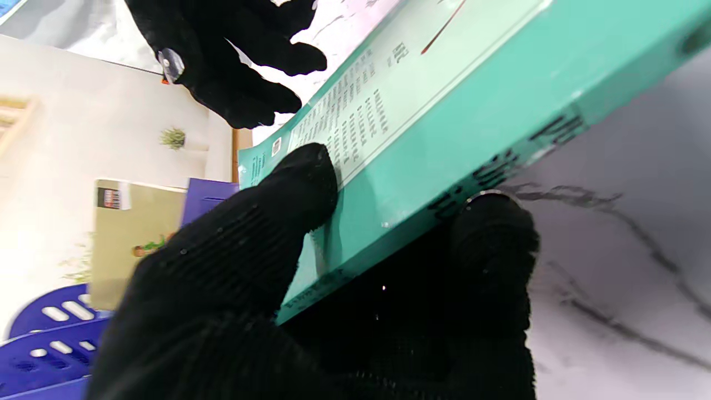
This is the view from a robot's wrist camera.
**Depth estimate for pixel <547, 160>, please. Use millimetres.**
It's about 115 mm away.

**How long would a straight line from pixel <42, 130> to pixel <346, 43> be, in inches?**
It's about 33.9 in.

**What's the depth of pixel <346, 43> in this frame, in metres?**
Close to 0.289 m.

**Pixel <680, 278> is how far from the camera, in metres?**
It's 0.081 m away.

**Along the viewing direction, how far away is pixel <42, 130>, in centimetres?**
Roughly 72.9 cm from the viewpoint.

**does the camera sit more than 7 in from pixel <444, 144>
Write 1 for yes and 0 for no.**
0

